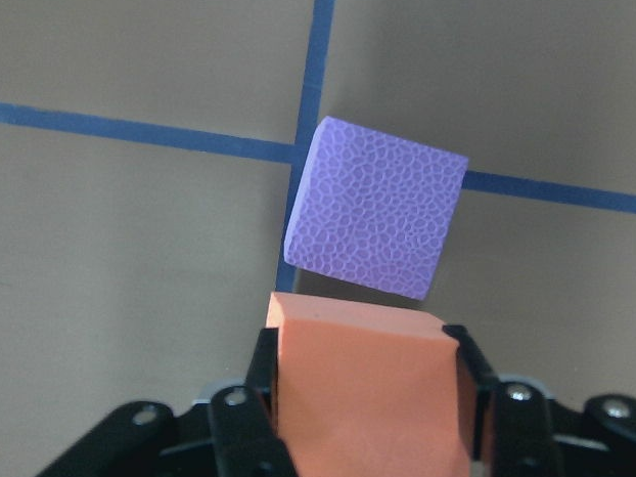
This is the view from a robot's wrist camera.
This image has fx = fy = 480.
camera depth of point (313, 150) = 187 mm.
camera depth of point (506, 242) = 252 mm.
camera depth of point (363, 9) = 233 mm.
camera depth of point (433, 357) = 135 mm.
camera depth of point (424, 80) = 239 mm.
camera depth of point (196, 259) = 250 mm.
